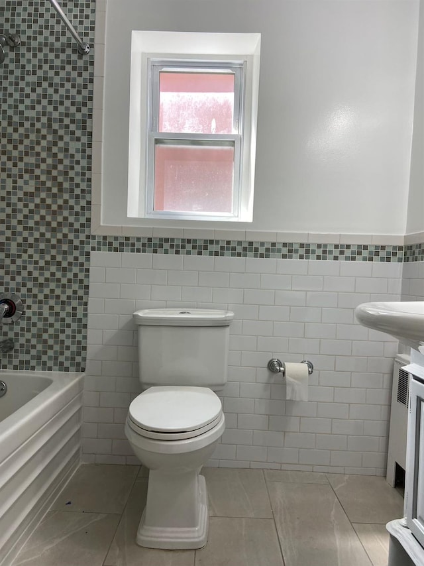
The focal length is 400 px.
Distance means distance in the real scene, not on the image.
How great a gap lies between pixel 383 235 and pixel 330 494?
1.32m

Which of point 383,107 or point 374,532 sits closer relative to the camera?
point 374,532

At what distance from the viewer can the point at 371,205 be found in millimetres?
2115

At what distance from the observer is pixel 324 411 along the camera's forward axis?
214 cm

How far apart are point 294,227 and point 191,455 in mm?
1250

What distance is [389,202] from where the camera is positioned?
2.12m

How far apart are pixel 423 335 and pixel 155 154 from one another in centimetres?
193

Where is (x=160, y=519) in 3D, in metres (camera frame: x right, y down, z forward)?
(-0.20, 0.92, 1.56)

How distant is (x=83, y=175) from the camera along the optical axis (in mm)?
2117

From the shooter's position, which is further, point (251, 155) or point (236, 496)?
point (251, 155)

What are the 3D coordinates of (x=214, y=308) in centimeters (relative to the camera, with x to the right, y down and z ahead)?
(2, 14, 213)

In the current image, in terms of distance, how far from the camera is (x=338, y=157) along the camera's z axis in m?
2.11

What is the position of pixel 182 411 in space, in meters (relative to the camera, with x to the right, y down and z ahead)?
(-0.11, 0.50, 1.56)

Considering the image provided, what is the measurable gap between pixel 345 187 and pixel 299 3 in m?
0.96

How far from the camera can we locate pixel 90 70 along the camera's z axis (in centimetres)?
209

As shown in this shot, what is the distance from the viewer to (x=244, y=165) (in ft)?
7.73

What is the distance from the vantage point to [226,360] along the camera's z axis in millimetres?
1970

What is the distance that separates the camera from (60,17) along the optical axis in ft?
6.29

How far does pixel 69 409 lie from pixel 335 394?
1365 mm

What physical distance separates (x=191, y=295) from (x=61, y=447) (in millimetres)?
949
